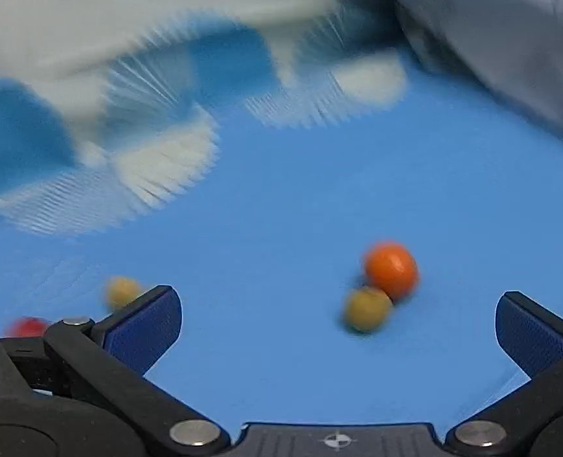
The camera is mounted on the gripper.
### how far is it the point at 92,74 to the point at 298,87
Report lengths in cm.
Just about 27.5 centimeters.

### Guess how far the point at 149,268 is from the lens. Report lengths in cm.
Maybe 38.1 centimeters.

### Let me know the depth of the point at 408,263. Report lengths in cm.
The point at 408,263 sits about 30.8 centimeters away.

